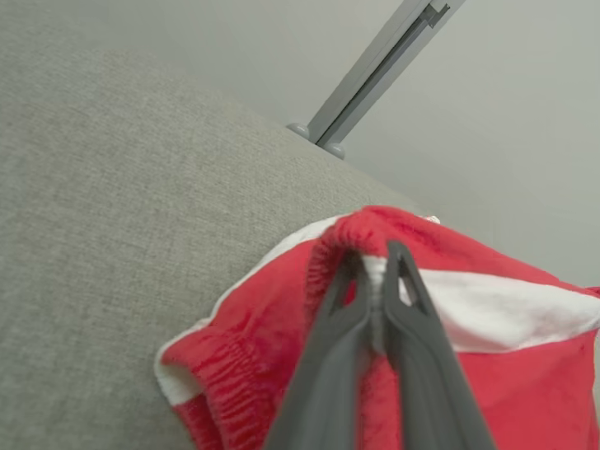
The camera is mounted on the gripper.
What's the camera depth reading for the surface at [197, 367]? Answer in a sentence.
The camera's distance to the surface at [197, 367] comes out to 14.1 cm.

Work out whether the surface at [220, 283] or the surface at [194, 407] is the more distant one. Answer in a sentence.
Of the surface at [220, 283] and the surface at [194, 407], the one sitting further away is the surface at [220, 283].

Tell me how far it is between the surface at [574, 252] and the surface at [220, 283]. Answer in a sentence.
From the surface at [574, 252] to the surface at [220, 283] it is 92.5 cm.

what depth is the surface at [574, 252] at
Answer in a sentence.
The surface at [574, 252] lies at roughly 82.7 cm from the camera.

